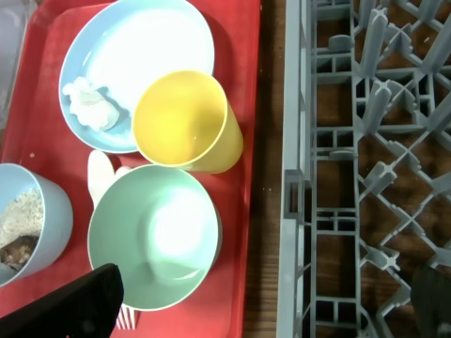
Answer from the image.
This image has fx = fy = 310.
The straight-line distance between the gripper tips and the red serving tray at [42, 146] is 37 centimeters.
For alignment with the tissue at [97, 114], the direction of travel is left.
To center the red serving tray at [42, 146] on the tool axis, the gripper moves 26 centimeters to the left and 5 centimeters down.
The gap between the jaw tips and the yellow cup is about 21 centimeters.
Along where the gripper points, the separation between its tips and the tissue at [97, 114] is 24 centimeters.
